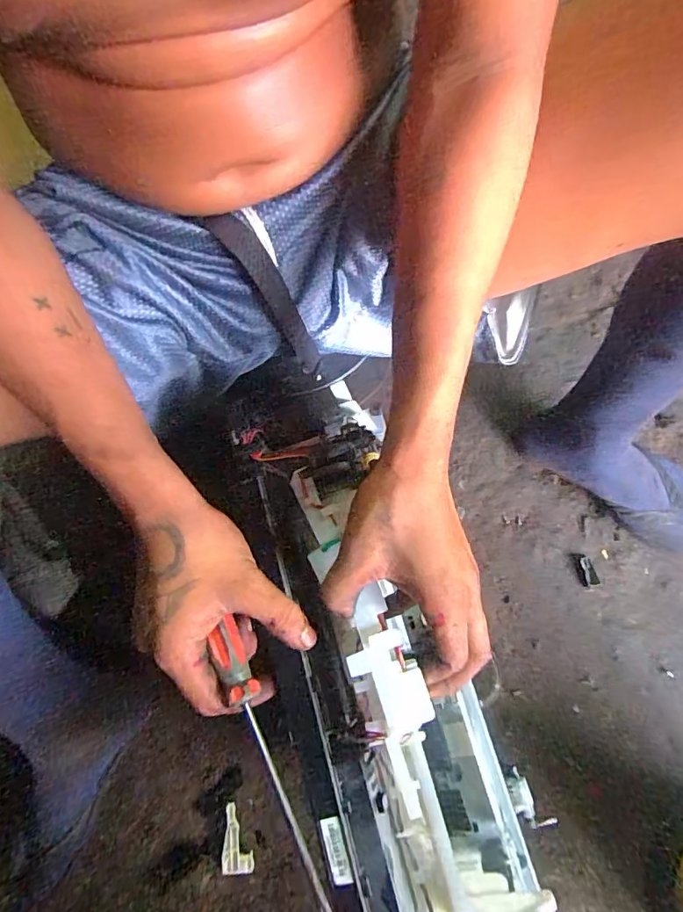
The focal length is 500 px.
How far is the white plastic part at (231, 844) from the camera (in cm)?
58.2
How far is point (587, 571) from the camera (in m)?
0.617
